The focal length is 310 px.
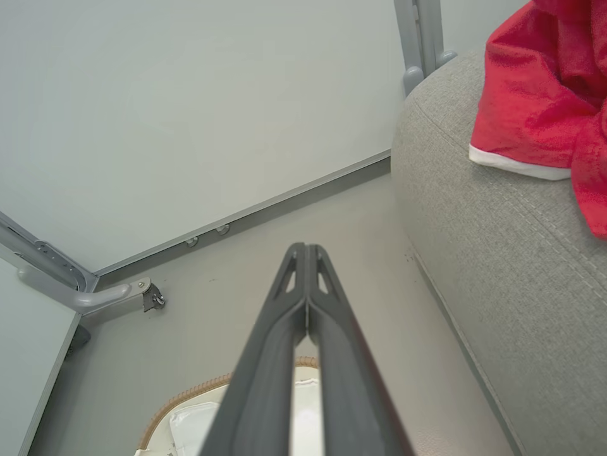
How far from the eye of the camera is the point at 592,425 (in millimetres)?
173

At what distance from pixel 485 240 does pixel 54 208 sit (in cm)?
85.8

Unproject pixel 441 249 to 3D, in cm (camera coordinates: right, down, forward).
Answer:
(14.0, 2.2, 32.6)

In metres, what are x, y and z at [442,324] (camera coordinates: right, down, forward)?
(0.224, 0.156, 0.507)

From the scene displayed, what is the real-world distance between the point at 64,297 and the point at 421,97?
2.797 ft

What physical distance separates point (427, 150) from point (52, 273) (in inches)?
34.60

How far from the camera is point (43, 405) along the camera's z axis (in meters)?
0.590

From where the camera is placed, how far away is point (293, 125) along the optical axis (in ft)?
2.213

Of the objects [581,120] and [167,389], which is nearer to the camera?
[581,120]

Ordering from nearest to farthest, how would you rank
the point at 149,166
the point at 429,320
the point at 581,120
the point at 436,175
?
the point at 581,120, the point at 436,175, the point at 429,320, the point at 149,166

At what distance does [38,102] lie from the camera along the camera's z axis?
0.577m

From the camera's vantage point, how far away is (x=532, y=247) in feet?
0.714

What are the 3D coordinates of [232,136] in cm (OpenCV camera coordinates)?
(-14.8, -18.9, 67.1)

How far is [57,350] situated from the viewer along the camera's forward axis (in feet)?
2.190

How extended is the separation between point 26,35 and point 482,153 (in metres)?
0.696

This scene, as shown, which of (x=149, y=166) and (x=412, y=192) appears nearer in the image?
(x=412, y=192)

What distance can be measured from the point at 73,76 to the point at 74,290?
495 millimetres

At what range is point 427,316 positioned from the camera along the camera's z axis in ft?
1.732

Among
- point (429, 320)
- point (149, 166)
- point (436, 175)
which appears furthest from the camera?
point (149, 166)

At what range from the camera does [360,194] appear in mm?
834

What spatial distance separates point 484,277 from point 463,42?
519 millimetres

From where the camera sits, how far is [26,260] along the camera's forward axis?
707mm

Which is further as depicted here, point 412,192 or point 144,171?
point 144,171
